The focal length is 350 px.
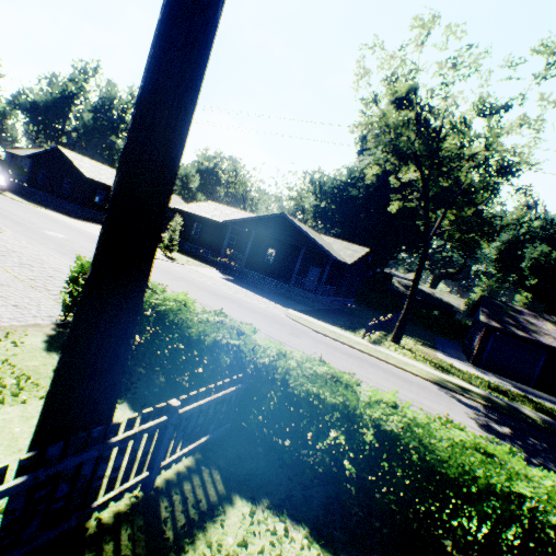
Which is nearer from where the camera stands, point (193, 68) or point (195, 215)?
point (193, 68)

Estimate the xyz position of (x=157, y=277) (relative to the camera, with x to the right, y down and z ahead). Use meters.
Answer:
(-6.79, -0.03, 19.11)

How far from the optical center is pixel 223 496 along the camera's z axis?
5052 millimetres

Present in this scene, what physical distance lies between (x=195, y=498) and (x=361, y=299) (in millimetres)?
48238

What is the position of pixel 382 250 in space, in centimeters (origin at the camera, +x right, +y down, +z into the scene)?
(1548, -418, 5378)

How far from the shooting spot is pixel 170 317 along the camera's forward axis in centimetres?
743

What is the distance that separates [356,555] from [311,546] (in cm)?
68

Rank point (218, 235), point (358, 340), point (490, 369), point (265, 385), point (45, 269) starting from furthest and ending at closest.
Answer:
point (218, 235) > point (490, 369) > point (358, 340) > point (45, 269) > point (265, 385)

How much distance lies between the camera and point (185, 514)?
4.45 metres

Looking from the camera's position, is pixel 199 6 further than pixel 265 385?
No

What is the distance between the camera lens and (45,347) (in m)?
7.26

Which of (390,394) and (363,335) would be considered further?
(363,335)

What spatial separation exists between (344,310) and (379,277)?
23156 mm

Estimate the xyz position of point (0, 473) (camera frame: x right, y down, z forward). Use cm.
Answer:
(-221, 156, 264)

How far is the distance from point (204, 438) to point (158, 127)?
15.6 ft

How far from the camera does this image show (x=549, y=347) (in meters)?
26.9

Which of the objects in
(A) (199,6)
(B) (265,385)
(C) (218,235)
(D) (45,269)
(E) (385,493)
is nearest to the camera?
(A) (199,6)

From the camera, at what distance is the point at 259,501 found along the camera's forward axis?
523 centimetres

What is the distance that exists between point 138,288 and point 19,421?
328cm

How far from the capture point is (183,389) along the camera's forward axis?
7.01m

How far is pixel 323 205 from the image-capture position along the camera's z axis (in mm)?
54751

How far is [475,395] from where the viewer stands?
1748cm

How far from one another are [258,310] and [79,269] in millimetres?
12267
